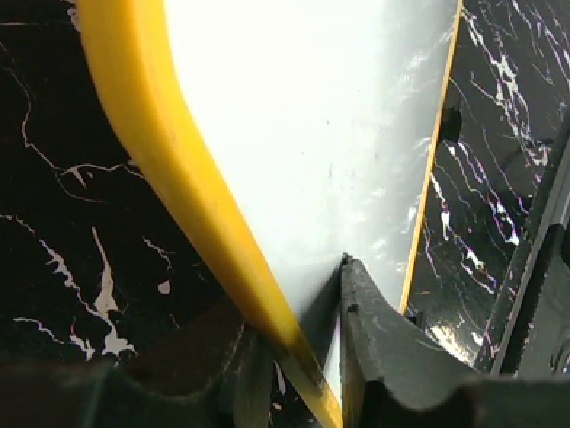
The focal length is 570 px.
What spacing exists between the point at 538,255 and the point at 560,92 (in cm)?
22.0

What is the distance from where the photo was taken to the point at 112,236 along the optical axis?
227mm

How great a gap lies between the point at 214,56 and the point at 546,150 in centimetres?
52.4

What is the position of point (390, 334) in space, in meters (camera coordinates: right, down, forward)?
(0.016, 0.018, 0.087)

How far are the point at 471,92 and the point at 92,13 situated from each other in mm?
435

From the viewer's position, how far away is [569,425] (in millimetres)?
32

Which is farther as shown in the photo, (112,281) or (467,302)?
(467,302)

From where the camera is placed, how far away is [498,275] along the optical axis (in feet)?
1.38

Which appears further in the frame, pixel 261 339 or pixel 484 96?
pixel 484 96

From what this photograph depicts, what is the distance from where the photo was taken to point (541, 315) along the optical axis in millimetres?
438

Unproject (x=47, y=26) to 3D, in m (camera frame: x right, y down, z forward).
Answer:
(-0.095, -0.075, 0.228)

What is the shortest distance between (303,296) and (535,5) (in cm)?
60.1

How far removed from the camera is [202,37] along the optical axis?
0.07 metres

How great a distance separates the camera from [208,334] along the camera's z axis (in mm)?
87

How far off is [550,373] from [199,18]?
1.474 ft

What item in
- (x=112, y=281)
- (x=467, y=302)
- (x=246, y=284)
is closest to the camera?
(x=246, y=284)

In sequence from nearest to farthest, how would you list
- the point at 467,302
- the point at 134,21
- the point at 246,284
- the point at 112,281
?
the point at 134,21
the point at 246,284
the point at 112,281
the point at 467,302

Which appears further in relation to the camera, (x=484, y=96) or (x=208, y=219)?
(x=484, y=96)

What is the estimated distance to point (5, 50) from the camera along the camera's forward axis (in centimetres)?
21.5

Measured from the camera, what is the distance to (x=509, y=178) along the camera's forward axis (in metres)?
0.47

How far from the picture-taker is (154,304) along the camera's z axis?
0.23m

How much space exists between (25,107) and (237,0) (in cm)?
16.4

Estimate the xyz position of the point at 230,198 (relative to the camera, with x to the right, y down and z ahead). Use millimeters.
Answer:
(-7, -2, 79)
